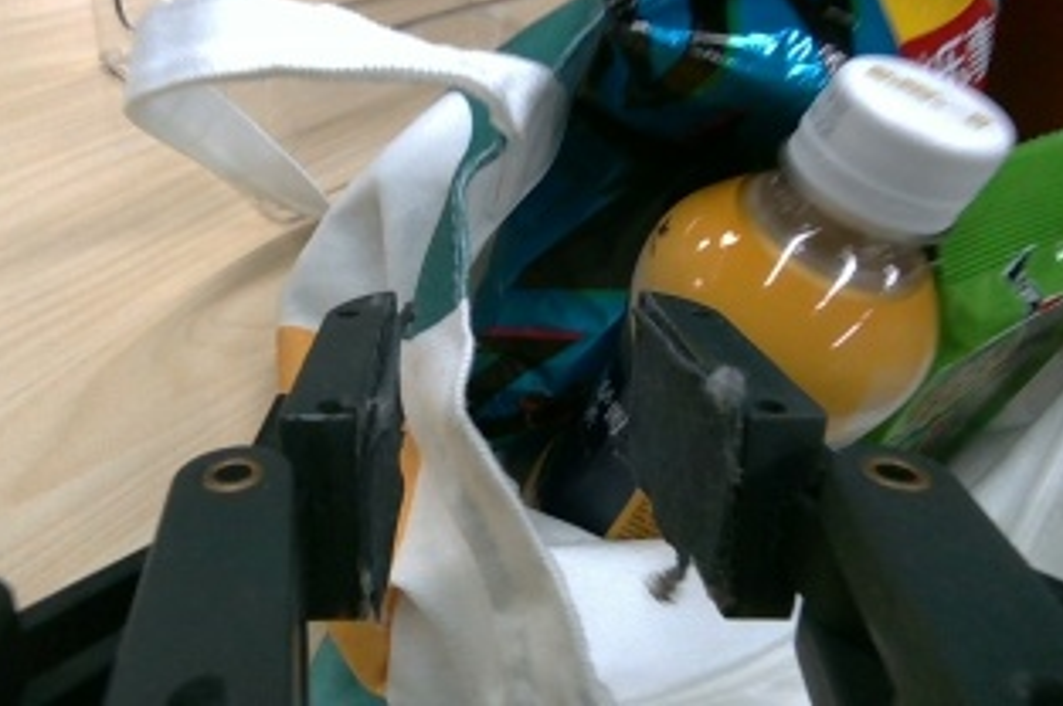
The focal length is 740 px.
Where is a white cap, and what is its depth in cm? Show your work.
Position in the image: (901, 144)
Edge pixels: (826, 92), (968, 202)
Size in pixels = √((968 − 826)² + (202 − 92)²) = 180 px
Actual size ≈ 2.9 cm
Depth = focal length × actual size ÷ size in pixels = 740 × 2.9 ÷ 180 = 11.9 cm
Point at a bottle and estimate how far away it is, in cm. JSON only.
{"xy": [789, 242], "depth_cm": 13.5}
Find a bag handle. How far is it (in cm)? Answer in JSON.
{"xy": [232, 35], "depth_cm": 15.7}
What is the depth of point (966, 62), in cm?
17.7
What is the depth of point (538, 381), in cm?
21.0
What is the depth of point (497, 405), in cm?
21.6
